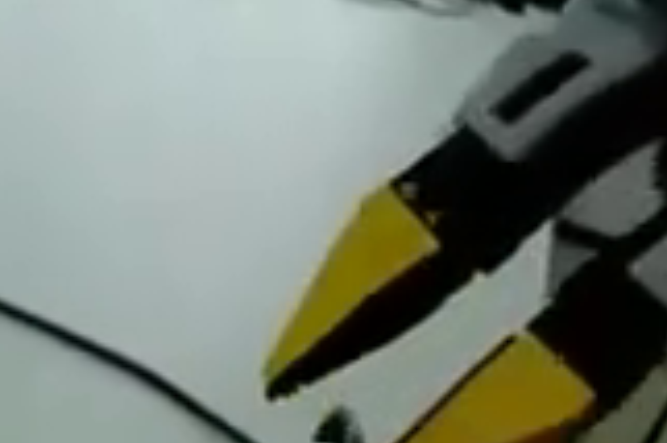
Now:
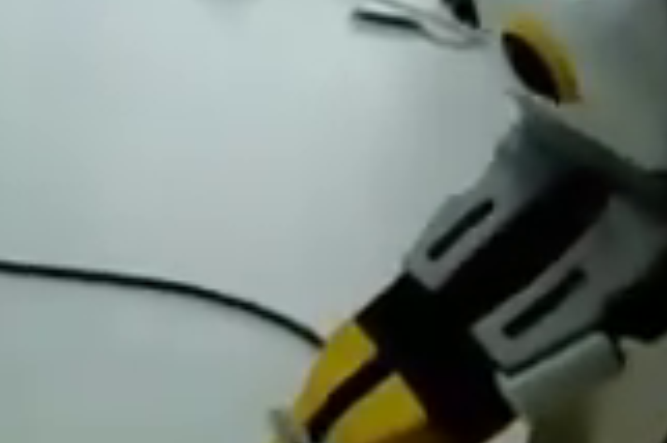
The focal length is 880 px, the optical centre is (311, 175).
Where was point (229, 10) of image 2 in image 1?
out of view
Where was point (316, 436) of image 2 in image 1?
moved
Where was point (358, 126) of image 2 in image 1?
[347, 96]
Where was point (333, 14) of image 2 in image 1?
out of view
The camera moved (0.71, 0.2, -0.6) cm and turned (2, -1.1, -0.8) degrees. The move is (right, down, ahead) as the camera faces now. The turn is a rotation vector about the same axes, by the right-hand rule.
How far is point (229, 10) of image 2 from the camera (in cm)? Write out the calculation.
Match in image 1: out of view, so can't triangulate
Depth ≈ 122.2 cm
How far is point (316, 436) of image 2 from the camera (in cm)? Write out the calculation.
Match in image 1: it moved, so can't triangulate
Depth ≈ 25.1 cm
